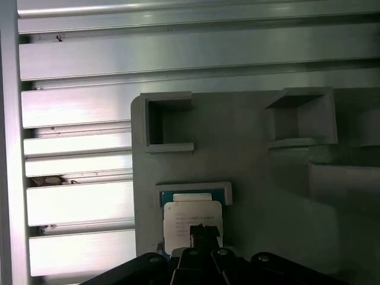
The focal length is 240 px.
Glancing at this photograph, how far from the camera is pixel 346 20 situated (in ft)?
0.663

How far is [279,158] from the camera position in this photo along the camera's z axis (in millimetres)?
188

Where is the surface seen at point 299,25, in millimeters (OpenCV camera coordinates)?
(94, -103, 201)

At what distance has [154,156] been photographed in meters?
0.186

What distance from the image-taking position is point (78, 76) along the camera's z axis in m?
0.193

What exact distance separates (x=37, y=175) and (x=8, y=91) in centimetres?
7.3

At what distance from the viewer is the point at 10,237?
18.6 cm

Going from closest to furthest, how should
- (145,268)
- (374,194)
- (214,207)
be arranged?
(145,268) < (374,194) < (214,207)

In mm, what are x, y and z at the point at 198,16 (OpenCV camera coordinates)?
(7, -109, 198)

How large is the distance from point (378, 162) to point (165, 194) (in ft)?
0.576

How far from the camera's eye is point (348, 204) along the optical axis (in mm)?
148

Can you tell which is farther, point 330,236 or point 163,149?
point 330,236

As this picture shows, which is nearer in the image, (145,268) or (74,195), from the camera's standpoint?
(145,268)

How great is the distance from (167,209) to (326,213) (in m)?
0.128

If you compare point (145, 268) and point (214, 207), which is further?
point (214, 207)

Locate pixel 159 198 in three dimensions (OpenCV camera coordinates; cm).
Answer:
(-2.3, 3.9, 17.4)

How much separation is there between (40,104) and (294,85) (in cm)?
21.2

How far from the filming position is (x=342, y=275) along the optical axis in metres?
0.186

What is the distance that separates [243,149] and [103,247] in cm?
13.8

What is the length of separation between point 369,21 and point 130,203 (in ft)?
0.844

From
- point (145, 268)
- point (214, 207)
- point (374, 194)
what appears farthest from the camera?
point (214, 207)

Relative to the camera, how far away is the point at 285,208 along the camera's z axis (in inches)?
7.36

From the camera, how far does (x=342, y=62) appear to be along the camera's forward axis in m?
0.200
